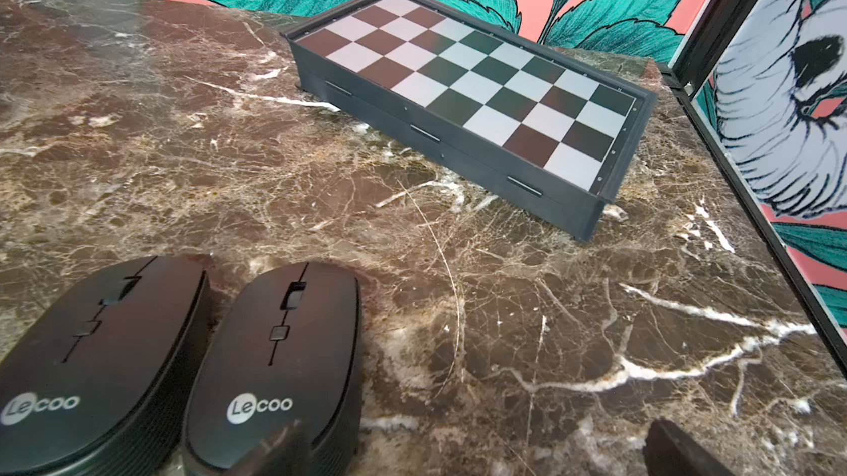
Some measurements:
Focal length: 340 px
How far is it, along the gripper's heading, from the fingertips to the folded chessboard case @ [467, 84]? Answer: 19.2cm
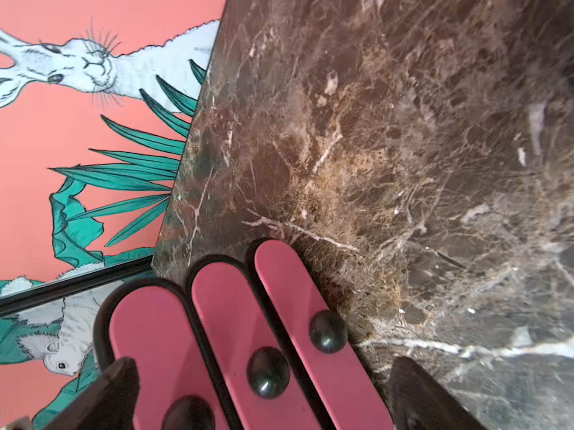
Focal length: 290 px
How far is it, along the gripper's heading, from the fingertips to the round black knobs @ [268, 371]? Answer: 6.1cm
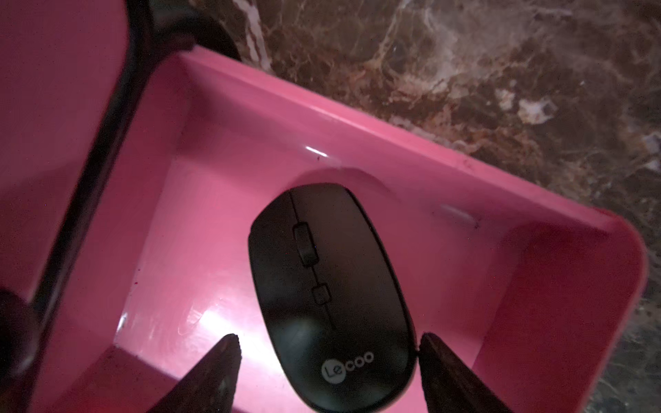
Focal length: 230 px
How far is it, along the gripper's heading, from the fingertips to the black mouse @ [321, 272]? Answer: 1.0cm
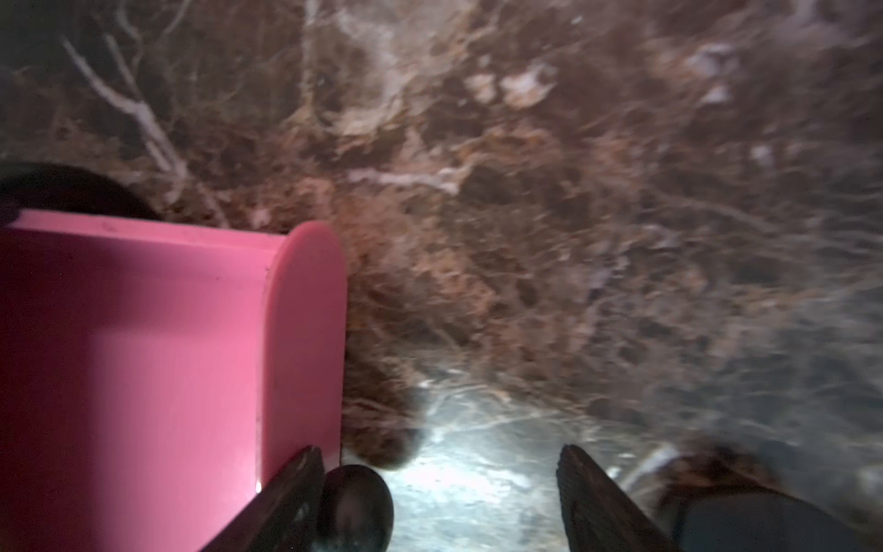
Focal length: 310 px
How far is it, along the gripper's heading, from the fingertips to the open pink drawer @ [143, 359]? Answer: 3.4cm
